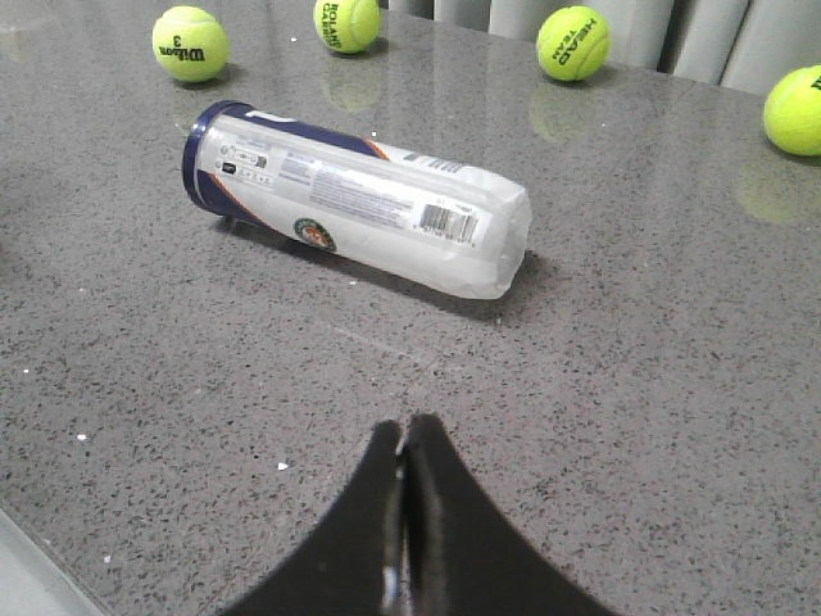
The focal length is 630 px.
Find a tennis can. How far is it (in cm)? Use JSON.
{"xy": [361, 198], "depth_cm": 36.1}
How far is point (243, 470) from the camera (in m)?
0.294
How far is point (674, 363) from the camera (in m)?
0.342
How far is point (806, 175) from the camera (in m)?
0.484
